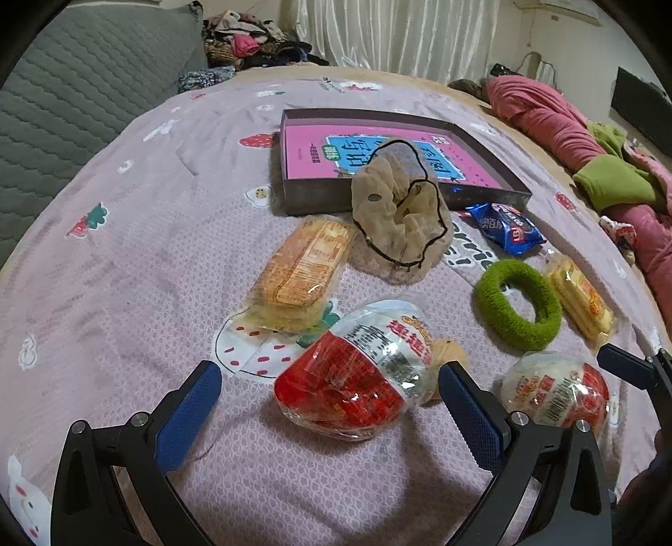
How far away from the viewer does the bed at pixel (126, 252) sit? Answer in a sentence.
It's roughly 0.171 m from the lens.
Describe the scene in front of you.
You are looking at a bed with a pale pinkish patterned sheet, with several wrapped snacks, a shallow open box, a sheer beige scrunchie and a green ring on it. A grey quilted headboard stands on the left, and pink and green bedding is bunched up on the right. Behind the bed are a pile of clothes and a pale curtain.
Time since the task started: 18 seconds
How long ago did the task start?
18 seconds ago
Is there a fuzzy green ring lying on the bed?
Yes, a fuzzy green ring is lying on the bed.
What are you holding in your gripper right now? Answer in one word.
Nothing
how far is it the bed at pixel (126, 252) to the box at pixel (319, 191)
Tell me briefly.
Best guess: 0.179 m.
Looking at this photo, what's the depth of the red-white egg pack at pixel (355, 370)? Answer in a sentence.
I'd say 0.091 m.
How far away from the viewer does the box at pixel (319, 191) sit? Answer in a sentence.
It's 0.213 m away.
